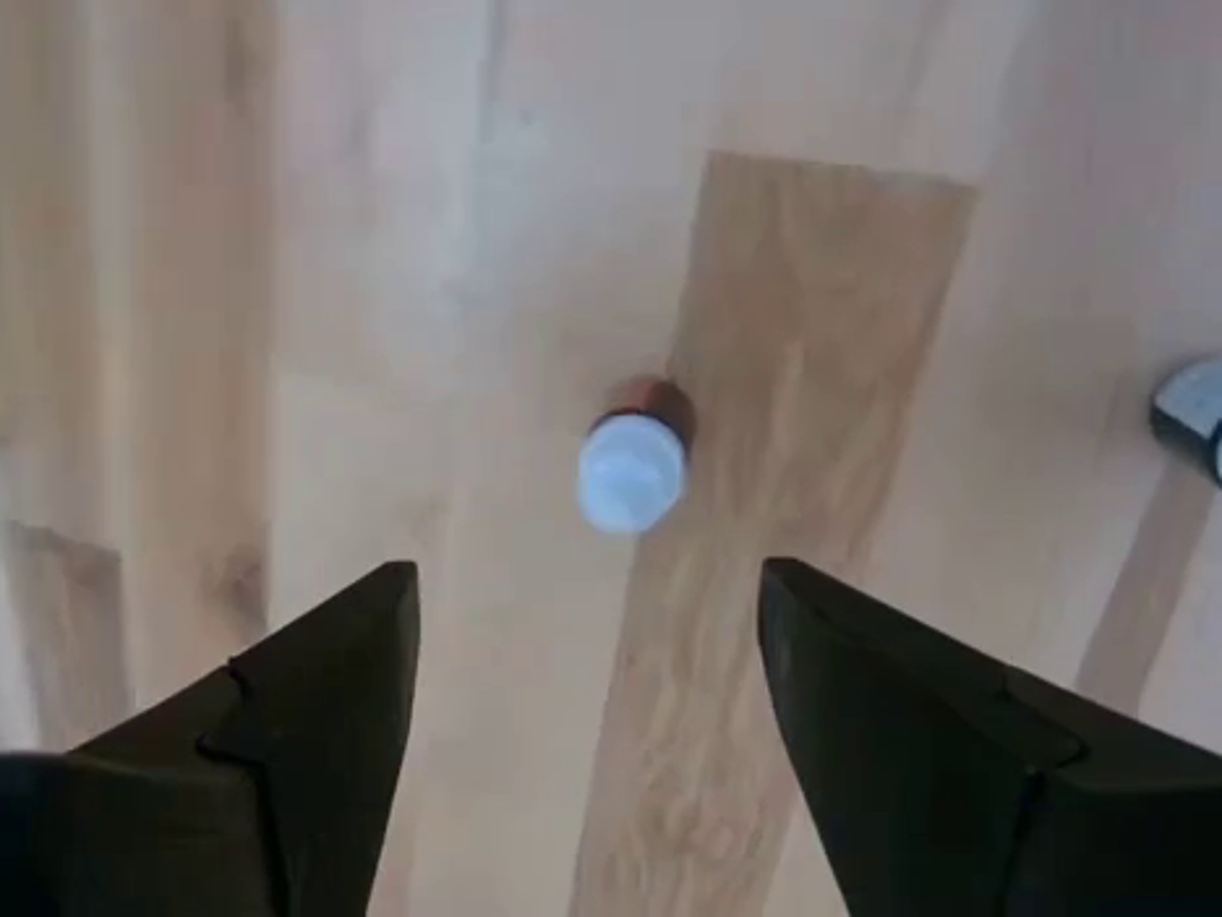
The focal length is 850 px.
Q1. How wide should I open the fingers to get around the white cap near <630, 474>? Give it in cm. Leave out the unit.
A1. 1.8

Q2. Tell me the distance from the viewpoint to the white cap near <630, 474>. Give it in cm. Leave out the unit.
A2. 13.5

